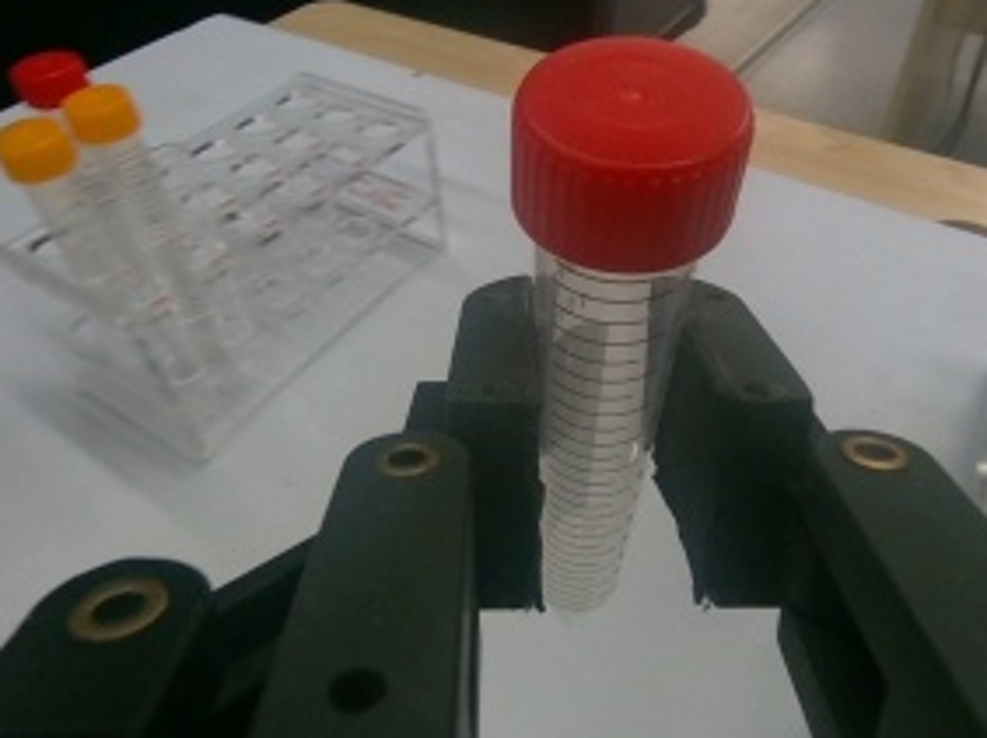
(1) To touch the orange cap located at column 33, row 152, would the camera have to travel farther than the red cap located at column 631, row 113 is from it?
Solution: Yes.
(2) Would it be false to say the orange cap located at column 33, row 152 is to the right of the red cap located at column 631, row 113 from the camera's view?
Solution: Yes.
(3) If someone at the camera is told to take the rightmost of the two, which do they pick, the red cap located at column 631, row 113 or the orange cap located at column 33, row 152?
Solution: The red cap.
(4) Assuming they are the same real size, which would fill less of this camera's frame, the orange cap located at column 33, row 152 or the red cap located at column 631, row 113?
Solution: The orange cap.
